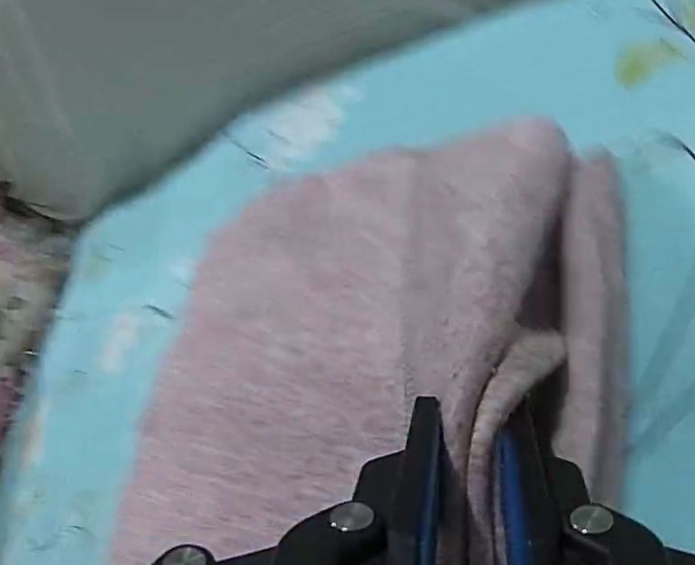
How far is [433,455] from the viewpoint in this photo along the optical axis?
0.310ft

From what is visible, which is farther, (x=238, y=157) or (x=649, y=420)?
(x=238, y=157)

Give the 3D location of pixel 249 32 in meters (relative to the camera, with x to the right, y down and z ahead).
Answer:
(-0.077, -0.175, 0.356)

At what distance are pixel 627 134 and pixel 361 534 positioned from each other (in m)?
0.168

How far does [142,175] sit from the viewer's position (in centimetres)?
52.6

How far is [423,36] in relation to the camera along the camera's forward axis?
30.4 cm

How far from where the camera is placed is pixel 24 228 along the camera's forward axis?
2.301ft

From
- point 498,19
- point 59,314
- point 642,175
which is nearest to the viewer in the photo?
point 642,175

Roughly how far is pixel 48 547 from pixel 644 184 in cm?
48.2

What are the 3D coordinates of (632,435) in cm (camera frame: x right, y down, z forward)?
(7.6, 4.3, 12.9)

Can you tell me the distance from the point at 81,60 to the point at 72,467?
341 mm

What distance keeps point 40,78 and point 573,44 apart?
19.20 inches

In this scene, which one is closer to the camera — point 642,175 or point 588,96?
point 642,175

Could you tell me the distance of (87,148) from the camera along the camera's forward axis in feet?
1.719

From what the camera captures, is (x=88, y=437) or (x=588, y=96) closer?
(x=588, y=96)

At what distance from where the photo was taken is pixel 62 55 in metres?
0.420

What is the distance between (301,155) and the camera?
1.047 ft

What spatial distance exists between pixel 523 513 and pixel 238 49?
374 millimetres

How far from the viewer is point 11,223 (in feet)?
2.295

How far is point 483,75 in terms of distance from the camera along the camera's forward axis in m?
0.244

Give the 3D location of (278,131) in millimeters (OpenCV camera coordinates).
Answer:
(-49, -101, 357)

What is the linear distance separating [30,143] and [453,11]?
52.0 cm

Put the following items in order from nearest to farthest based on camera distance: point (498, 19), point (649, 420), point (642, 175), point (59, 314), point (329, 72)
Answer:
point (649, 420), point (642, 175), point (498, 19), point (329, 72), point (59, 314)
